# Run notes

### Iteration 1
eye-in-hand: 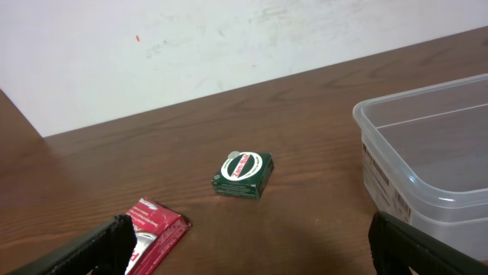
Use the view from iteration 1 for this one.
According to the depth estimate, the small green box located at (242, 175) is 314 millimeters from the camera.

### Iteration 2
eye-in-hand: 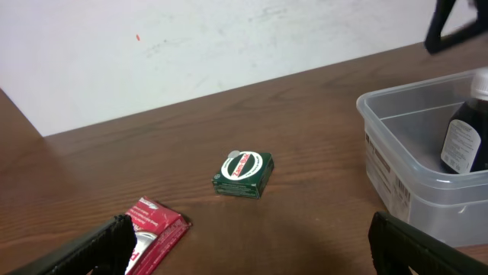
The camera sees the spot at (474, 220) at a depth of 188 millimeters.
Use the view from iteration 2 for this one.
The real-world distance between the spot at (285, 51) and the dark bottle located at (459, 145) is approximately 405 millimeters.
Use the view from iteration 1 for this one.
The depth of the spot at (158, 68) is 577 millimeters.
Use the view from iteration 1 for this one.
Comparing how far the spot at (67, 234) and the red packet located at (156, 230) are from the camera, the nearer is the red packet located at (156, 230).
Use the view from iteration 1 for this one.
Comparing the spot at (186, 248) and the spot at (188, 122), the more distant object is the spot at (188, 122).
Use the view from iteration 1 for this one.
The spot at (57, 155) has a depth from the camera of 553 millimeters.
